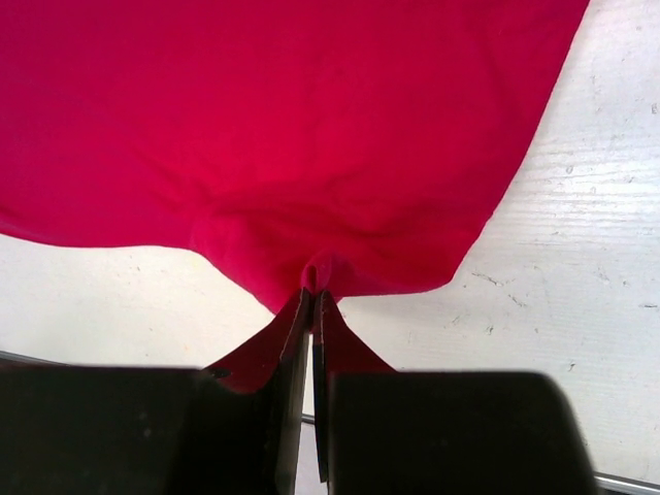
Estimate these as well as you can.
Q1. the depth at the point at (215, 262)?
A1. 30 centimeters

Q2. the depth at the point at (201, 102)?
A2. 26 centimeters

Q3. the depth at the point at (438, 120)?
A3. 21 centimeters

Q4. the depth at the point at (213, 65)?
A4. 25 centimeters

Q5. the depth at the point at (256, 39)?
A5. 23 centimeters

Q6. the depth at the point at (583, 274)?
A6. 22 centimeters

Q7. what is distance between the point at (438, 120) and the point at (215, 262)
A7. 18 centimeters

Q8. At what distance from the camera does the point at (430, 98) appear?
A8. 21 centimeters

